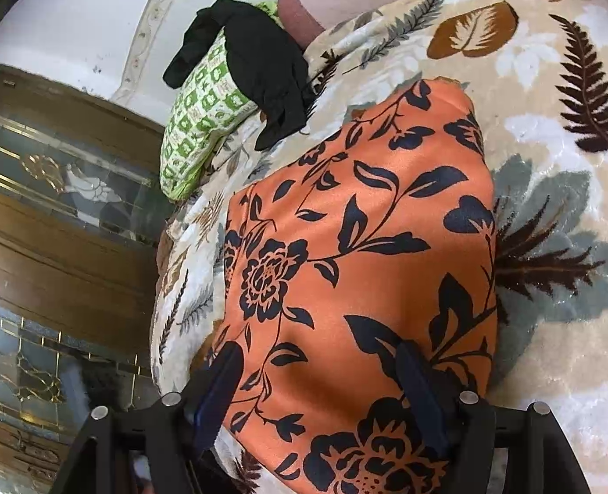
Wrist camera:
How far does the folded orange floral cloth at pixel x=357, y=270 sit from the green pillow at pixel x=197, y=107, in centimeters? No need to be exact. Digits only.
54

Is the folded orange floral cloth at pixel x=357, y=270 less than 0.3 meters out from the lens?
Yes

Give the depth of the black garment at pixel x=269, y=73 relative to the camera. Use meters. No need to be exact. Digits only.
0.41

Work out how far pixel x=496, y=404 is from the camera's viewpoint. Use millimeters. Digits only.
93

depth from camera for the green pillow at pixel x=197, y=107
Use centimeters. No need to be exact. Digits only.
49

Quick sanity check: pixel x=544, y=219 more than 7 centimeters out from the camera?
Yes

